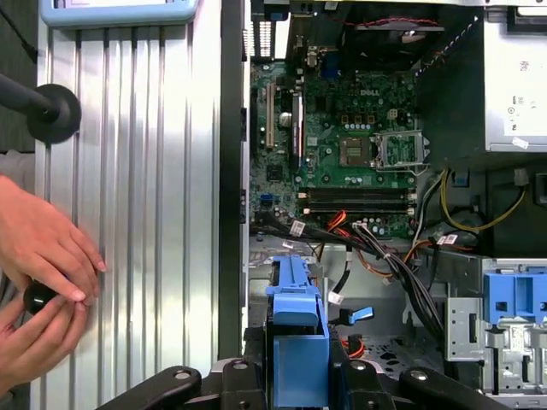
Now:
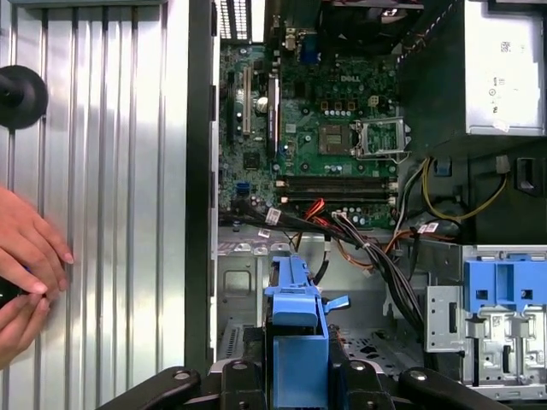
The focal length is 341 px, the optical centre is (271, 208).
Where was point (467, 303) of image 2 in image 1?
[487, 314]
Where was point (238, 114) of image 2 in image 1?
[262, 129]
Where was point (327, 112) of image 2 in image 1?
[347, 125]
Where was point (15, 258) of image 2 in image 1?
[56, 267]
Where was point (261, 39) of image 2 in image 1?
[283, 56]
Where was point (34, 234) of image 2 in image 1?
[71, 244]
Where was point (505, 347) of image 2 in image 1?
[524, 357]
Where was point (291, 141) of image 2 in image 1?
[312, 154]
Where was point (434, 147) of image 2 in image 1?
[453, 160]
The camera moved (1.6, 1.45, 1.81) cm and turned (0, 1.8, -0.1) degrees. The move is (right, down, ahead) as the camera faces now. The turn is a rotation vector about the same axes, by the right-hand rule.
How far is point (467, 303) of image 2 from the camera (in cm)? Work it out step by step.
In image 1: (487, 314)
Lens distortion: small
With the camera's turn undone = (487, 314) rotated by (0, -1.8, 0.1) degrees = (472, 312)
Shift in y = 312 - 303 = 9 px, too small to triangulate
Depth by eye ≈ 30.4 cm
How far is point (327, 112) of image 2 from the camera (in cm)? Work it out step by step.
In image 1: (347, 125)
Lens distortion: small
With the camera's turn undone = (347, 125) rotated by (0, -1.8, 0.1) degrees = (336, 126)
Shift in y = 126 - 112 = 14 px
Pixels from centre = 126 - 208 = -82 px
Depth = (focal length · move down - pixels from centre · move ahead) / shift = (341 · 1.45 - (-82) · 1.81) / 14 = (494.45 - (-148.42)) / 14 = 642.87 / 14 = 45.9 cm
